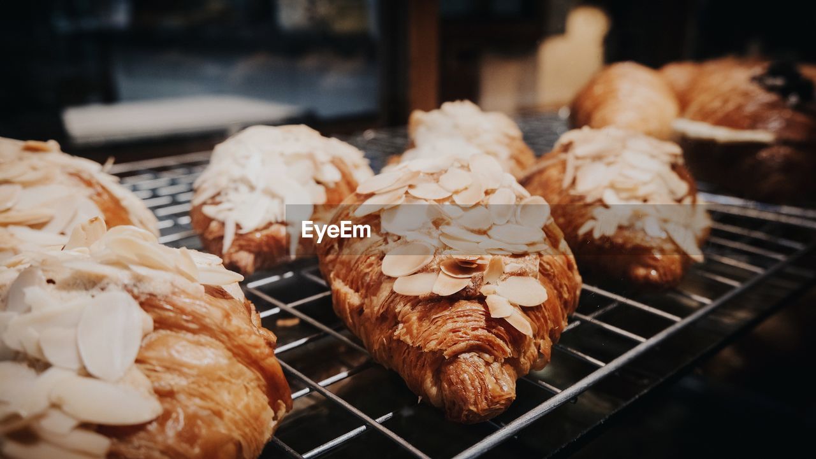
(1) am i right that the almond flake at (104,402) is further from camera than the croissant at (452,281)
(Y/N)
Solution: N.
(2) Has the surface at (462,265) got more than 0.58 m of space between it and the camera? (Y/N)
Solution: N.
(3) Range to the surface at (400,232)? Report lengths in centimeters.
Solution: It's 26.2 cm away.
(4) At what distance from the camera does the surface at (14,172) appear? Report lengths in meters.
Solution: 0.298 m.
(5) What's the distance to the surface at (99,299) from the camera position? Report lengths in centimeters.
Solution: That's 20.0 cm.
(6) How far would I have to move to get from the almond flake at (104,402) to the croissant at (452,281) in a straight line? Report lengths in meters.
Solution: 0.103 m or so.
